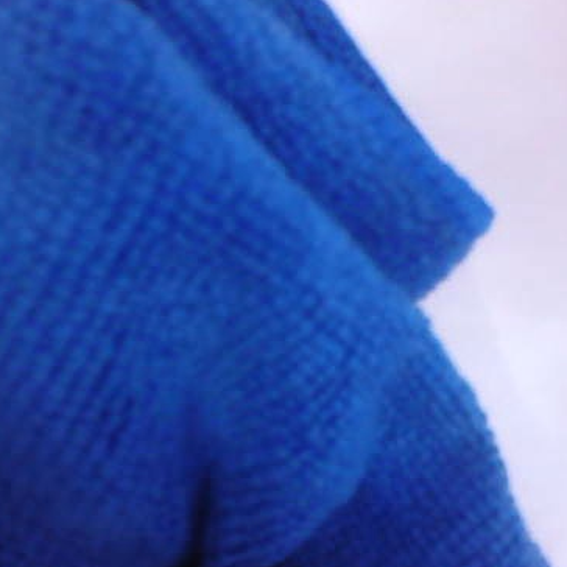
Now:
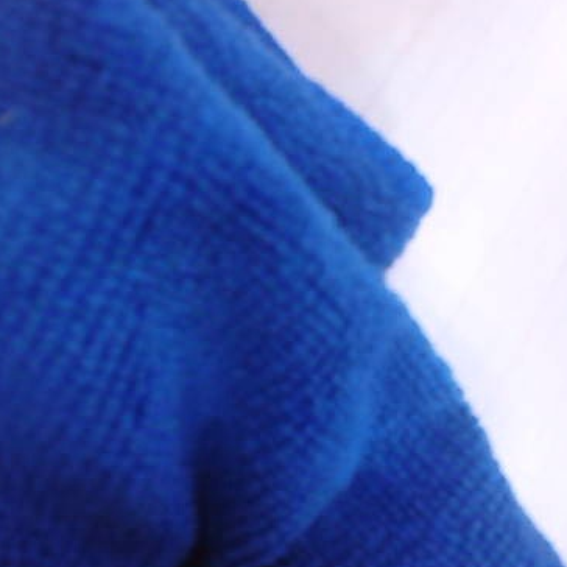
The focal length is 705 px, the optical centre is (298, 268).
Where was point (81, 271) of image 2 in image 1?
moved
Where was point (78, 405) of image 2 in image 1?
moved
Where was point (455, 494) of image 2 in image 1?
moved
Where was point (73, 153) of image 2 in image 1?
moved
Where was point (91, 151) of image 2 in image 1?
moved
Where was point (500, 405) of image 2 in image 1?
out of view
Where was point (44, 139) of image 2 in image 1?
moved
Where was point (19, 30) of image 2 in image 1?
moved
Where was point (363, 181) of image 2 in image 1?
moved
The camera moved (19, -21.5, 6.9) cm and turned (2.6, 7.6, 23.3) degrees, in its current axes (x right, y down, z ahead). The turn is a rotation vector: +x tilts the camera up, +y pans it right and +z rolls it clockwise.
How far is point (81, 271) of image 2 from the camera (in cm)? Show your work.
Same point in image 1: it moved, so can't triangulate
Estimated depth ≈ 7.2 cm
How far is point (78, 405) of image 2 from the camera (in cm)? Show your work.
Same point in image 1: it moved, so can't triangulate
Estimated depth ≈ 7.2 cm
